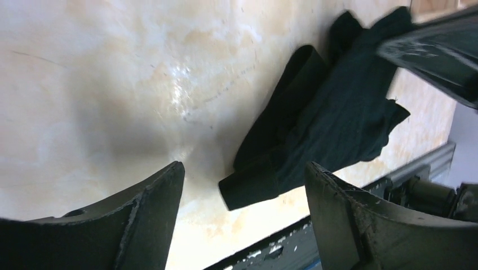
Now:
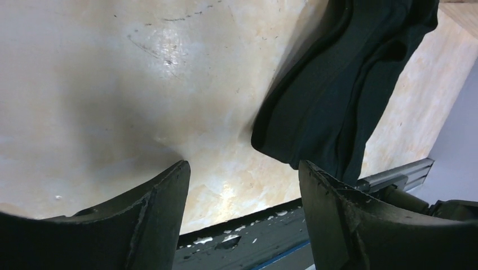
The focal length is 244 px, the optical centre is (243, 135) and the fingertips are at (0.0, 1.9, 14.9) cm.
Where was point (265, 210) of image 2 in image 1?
[300, 221]
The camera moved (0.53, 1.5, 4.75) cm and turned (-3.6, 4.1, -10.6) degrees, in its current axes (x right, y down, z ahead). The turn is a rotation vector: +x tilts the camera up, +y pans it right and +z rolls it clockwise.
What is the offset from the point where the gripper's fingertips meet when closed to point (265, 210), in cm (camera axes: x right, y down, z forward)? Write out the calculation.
Same point in image 1: (300, 221)
Lens distortion: small
Corrected for the turn = (300, 221) rotated by (3.6, -4.1, 10.6) degrees = (266, 210)
Parallax in x = 266 - 265 = 1 px, too small to triangulate
Depth by eye ≈ 23.1 cm
Right of the camera = (x - centre x) × depth / focal length = (265 - 243) × 23.1 / 244 = 2.1 cm
Down from the camera = (y - centre y) × depth / focal length = (210 - 135) × 23.1 / 244 = 7.1 cm
From the fingertips = (right, down, depth) - fingertips = (2.1, 7.1, 23.1) - (0.0, 1.9, 14.9) = (2.1, 5.2, 8.2) cm
Between the fingers? no
